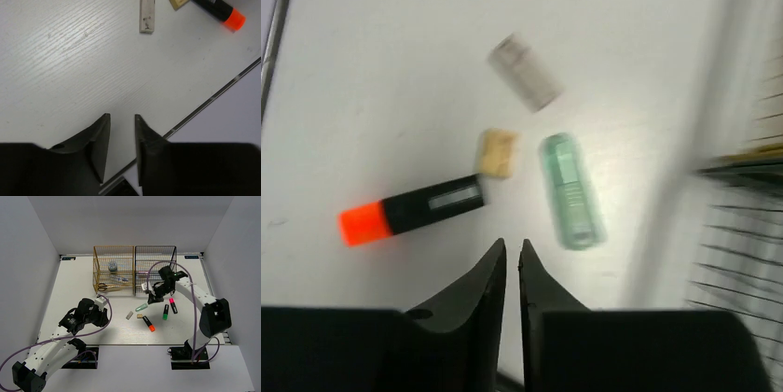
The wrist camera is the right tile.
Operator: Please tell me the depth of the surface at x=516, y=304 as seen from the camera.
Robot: Approximately 27.9 centimetres.
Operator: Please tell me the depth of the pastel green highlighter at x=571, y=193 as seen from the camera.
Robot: Approximately 27.9 centimetres.
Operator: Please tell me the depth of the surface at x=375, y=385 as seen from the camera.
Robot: Approximately 3.7 centimetres.
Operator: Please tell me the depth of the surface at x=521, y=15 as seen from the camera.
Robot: Approximately 27.9 centimetres.
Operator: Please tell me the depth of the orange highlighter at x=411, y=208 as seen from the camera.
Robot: Approximately 26.3 centimetres.
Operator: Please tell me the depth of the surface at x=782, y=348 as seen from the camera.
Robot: Approximately 27.9 centimetres.
